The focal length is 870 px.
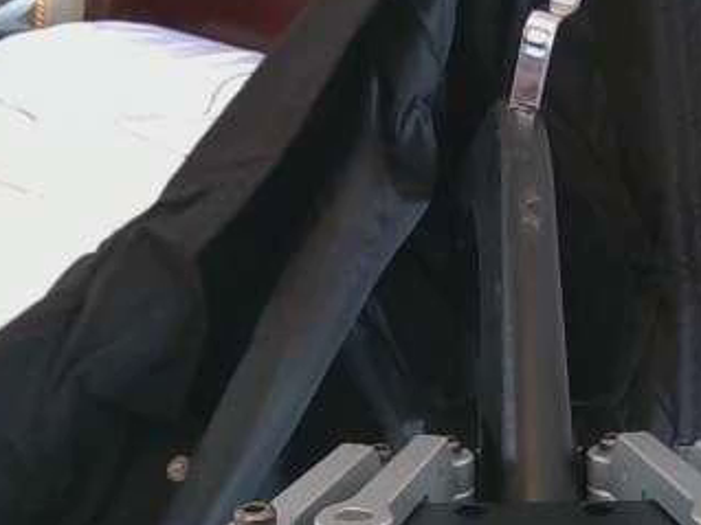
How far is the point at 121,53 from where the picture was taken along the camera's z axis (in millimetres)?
1884

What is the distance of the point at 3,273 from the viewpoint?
2.873ft

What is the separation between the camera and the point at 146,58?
1.866 meters

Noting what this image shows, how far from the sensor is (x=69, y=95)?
1449 millimetres

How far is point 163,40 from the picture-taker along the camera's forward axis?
201.2 cm

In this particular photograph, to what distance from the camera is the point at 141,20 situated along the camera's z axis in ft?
7.480

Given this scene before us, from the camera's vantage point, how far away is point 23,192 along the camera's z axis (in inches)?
42.80
